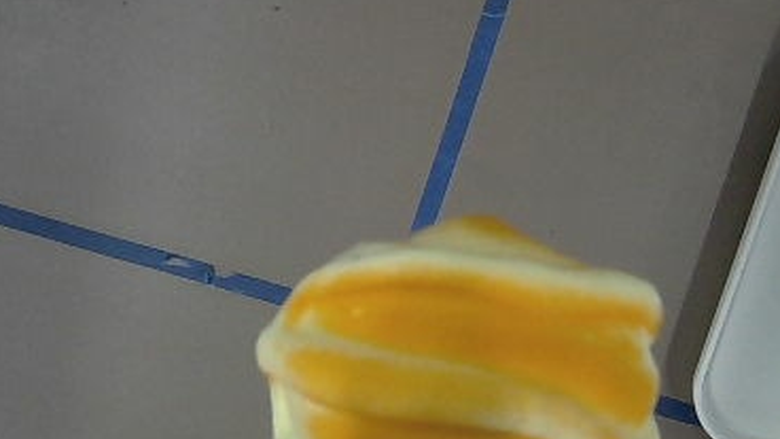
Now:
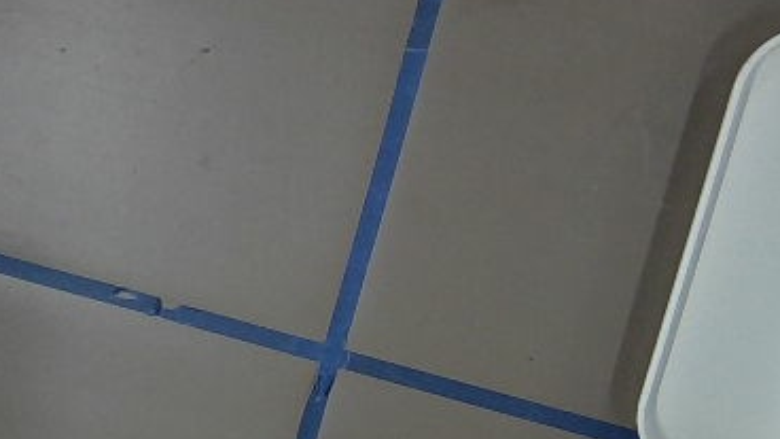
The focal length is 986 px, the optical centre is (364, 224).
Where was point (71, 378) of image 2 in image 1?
[113, 348]
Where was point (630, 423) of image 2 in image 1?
[684, 396]
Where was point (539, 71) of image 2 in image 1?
[614, 40]
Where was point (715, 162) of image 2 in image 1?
out of view
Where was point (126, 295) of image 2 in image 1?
[177, 262]
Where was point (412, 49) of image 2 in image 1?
[488, 14]
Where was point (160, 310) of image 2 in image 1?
[212, 278]
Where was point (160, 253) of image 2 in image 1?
[216, 218]
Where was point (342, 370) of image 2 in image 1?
hidden
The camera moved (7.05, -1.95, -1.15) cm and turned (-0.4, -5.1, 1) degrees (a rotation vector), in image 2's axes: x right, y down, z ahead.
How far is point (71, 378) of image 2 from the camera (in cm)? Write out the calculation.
Same point in image 1: (113, 348)
Lens distortion: small
Corrected for the turn = (113, 348) rotated by (0.4, 5.1, -1) degrees = (207, 342)
Shift in x = 207 - 71 = 136 px
Pixels from centre = 207 - 364 = -157 px
Depth = (focal length × move right - pixels from centre × move ahead) / shift = (986 × 7.05 - (-157) × (-1.15)) / 136 = (6951.3 - 180.55) / 136 = 6770.75 / 136 = 49.8 cm
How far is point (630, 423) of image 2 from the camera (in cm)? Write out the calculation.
Same point in image 1: (684, 396)
Lens distortion: small
Corrected for the turn = (684, 396) rotated by (0.4, 5.1, -1) degrees = (787, 388)
Shift in x = 787 - 630 = 157 px
Pixels from centre = 787 - 364 = 423 px
Depth = (focal length × move right - pixels from centre × move ahead) / shift = (986 × 7.05 - 423 × (-1.15)) / 157 = (6951.3 - (-486.45)) / 157 = 7437.75 / 157 = 47.4 cm
